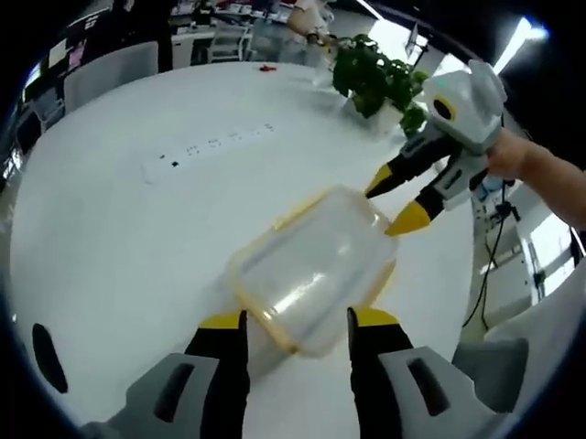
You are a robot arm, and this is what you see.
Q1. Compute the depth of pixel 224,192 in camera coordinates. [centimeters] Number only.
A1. 25.4

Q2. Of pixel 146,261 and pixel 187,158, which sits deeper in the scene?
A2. pixel 187,158

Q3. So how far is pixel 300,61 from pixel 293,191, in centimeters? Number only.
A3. 123.6

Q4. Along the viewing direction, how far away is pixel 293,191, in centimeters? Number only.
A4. 29.3

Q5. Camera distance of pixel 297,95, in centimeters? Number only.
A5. 52.6

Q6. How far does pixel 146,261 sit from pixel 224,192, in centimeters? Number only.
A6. 14.0

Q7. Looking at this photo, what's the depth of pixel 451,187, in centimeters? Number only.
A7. 13.6

